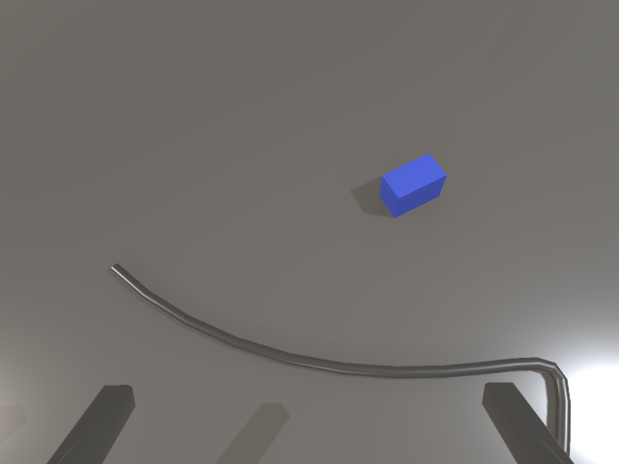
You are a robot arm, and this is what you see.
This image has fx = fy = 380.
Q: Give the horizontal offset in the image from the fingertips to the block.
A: 5.9 centimetres right.
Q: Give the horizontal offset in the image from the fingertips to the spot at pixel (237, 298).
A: 4.0 centimetres left.
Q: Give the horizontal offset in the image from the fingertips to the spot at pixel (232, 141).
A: 5.3 centimetres left.
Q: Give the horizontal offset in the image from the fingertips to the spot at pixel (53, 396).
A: 13.6 centimetres left.
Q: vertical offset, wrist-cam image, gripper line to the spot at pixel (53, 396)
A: 7.0 centimetres down.
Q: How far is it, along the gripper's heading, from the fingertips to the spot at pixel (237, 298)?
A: ~11.0 centimetres.
